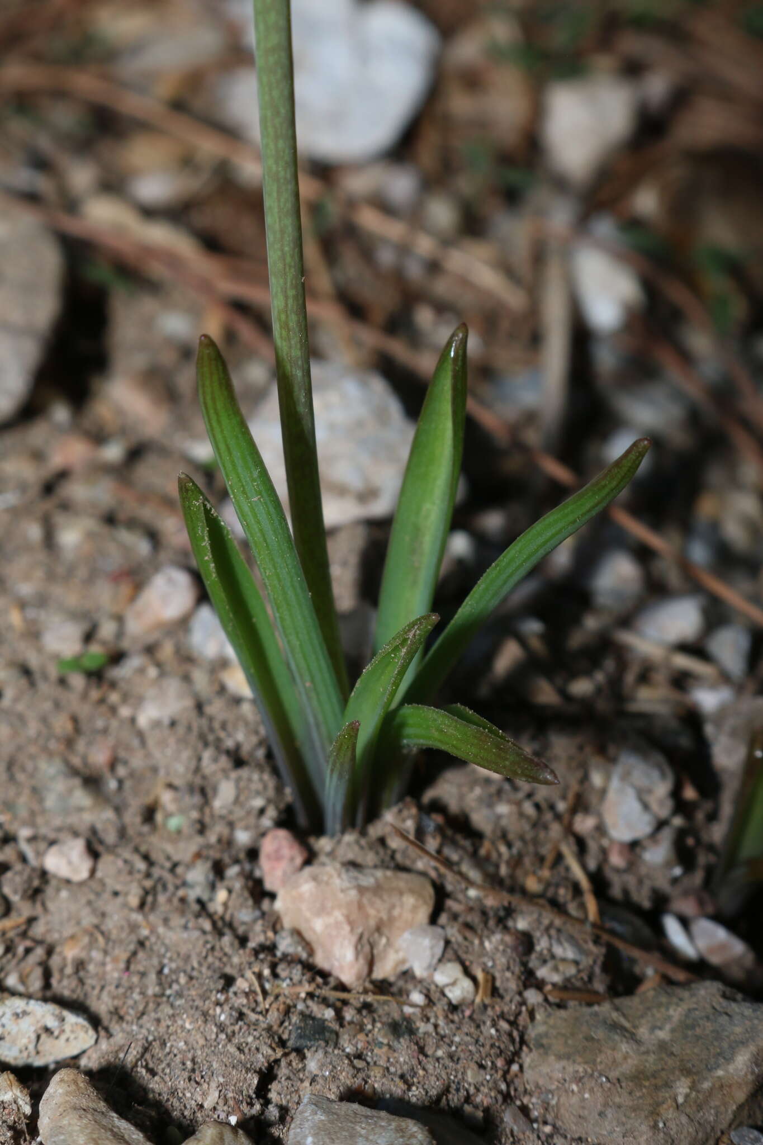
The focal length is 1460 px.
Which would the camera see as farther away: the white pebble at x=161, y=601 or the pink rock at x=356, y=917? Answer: Of the white pebble at x=161, y=601 and the pink rock at x=356, y=917, the more distant from the viewpoint is the white pebble.
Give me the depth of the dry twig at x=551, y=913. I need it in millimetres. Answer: From the lens, the dry twig at x=551, y=913 is about 218 millimetres away.
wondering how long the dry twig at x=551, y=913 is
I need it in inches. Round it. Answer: In the real world, the longest dimension of the dry twig at x=551, y=913 is about 2 inches.
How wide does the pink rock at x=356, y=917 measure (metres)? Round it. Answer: The span of the pink rock at x=356, y=917 from edge to edge is 0.02 metres.
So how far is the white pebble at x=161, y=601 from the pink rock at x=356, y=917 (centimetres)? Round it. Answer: The segment joining the white pebble at x=161, y=601 and the pink rock at x=356, y=917 has a length of 7 centimetres.
